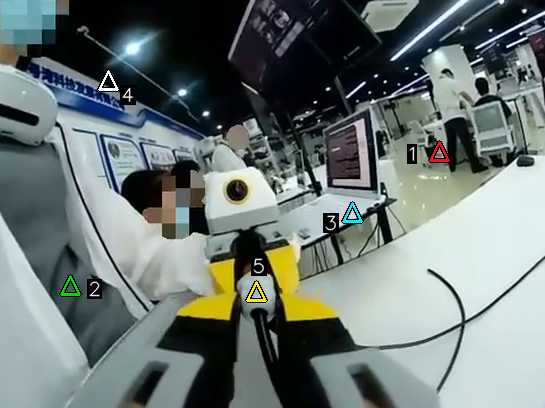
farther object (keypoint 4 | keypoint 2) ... keypoint 4
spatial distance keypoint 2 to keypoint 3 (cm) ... 60.7
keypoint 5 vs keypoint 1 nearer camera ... keypoint 5
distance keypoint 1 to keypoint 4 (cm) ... 522.1
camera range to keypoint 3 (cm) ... 60.6
